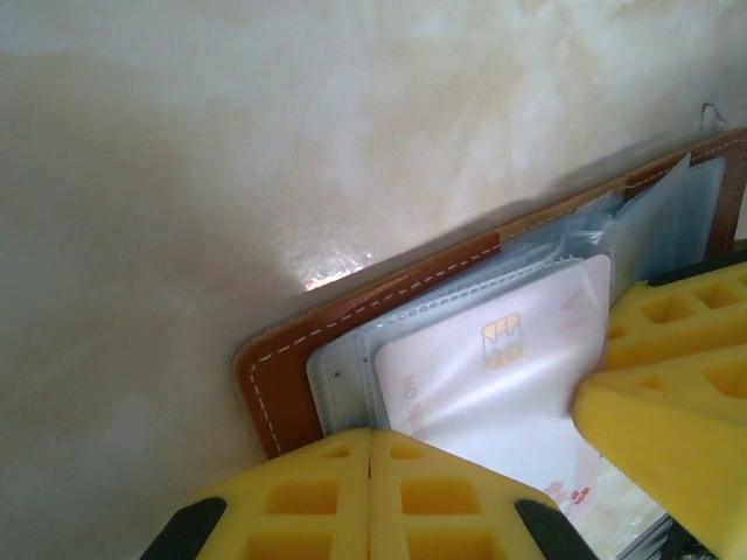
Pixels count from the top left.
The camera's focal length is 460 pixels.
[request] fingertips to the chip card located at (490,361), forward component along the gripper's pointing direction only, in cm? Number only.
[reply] 0.7
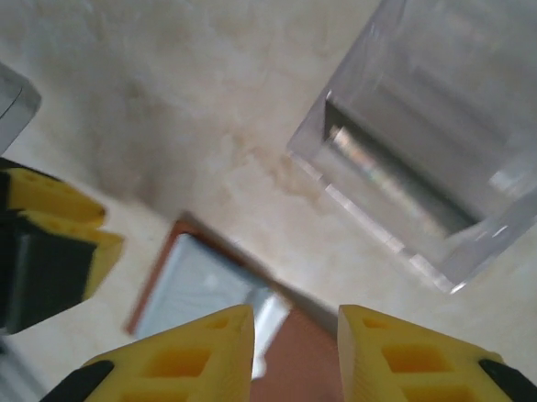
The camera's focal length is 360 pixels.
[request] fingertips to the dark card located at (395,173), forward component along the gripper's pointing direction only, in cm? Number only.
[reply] 12.1
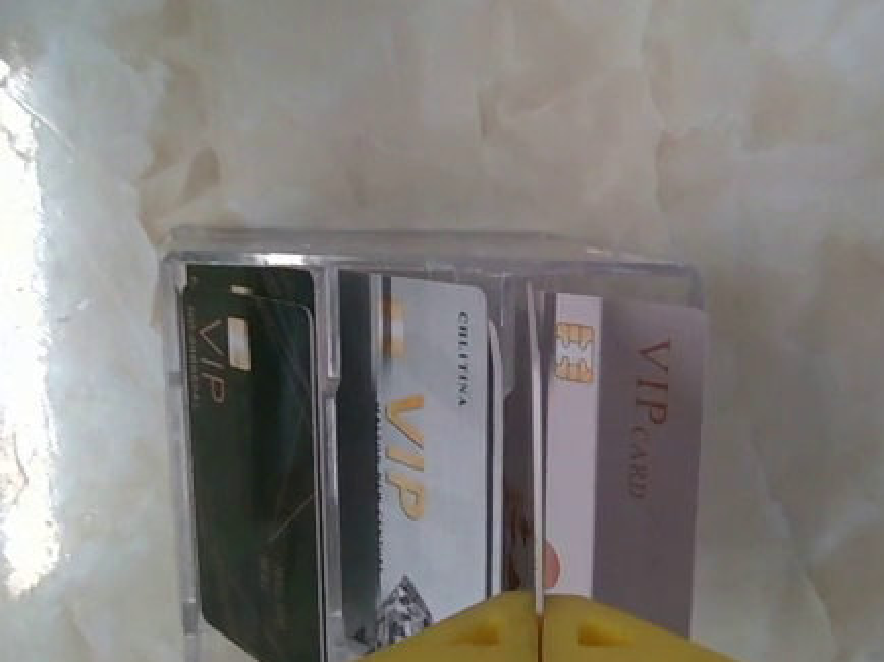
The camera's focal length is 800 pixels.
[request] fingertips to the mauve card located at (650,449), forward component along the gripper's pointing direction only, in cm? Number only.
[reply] 5.5
